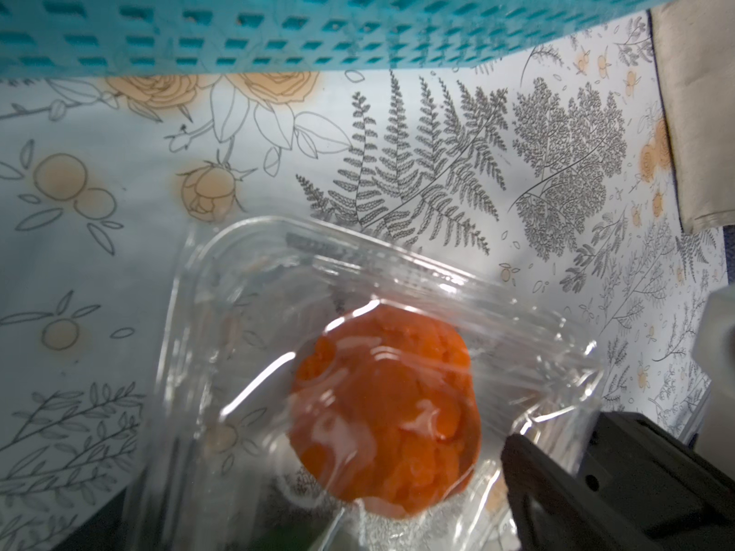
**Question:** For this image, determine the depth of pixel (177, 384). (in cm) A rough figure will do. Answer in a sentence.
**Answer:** The image puts pixel (177, 384) at a depth of 10 centimeters.

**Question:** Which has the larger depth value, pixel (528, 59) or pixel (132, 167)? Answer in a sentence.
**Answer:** When pixel (528, 59) and pixel (132, 167) are compared by camera distance, the farther is pixel (528, 59).

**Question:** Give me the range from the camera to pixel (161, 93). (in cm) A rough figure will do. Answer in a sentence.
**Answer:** The camera sees pixel (161, 93) at a depth of 9 centimeters.

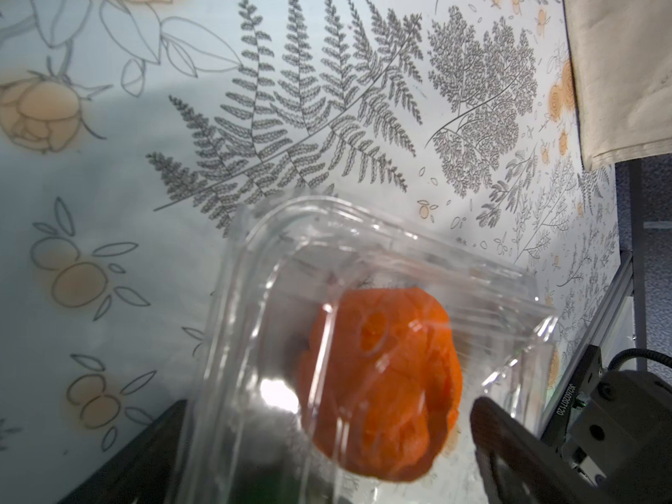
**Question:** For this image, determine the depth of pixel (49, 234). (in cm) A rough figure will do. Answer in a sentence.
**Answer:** The image puts pixel (49, 234) at a depth of 8 centimeters.

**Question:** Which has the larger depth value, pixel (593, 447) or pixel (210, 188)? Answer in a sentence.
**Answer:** When pixel (593, 447) and pixel (210, 188) are compared by camera distance, the farther is pixel (593, 447).

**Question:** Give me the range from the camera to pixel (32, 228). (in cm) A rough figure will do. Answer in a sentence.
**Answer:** The camera sees pixel (32, 228) at a depth of 7 centimeters.

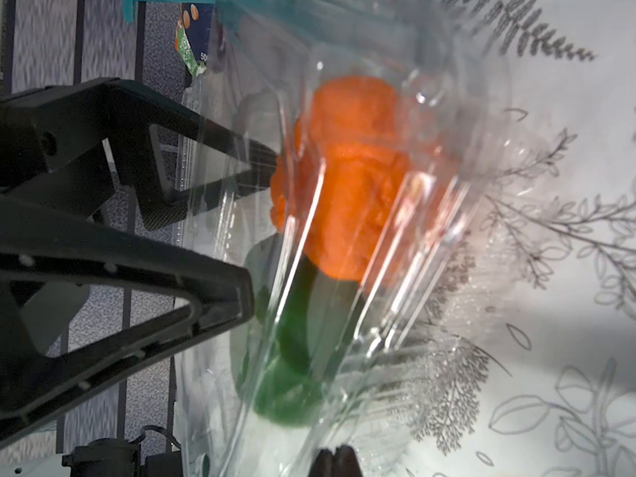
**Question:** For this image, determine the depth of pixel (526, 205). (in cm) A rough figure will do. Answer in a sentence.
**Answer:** The image puts pixel (526, 205) at a depth of 10 centimeters.

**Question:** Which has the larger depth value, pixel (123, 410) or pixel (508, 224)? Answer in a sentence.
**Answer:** When pixel (123, 410) and pixel (508, 224) are compared by camera distance, the farther is pixel (123, 410).

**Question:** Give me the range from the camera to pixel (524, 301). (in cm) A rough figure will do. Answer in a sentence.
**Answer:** The camera sees pixel (524, 301) at a depth of 10 centimeters.

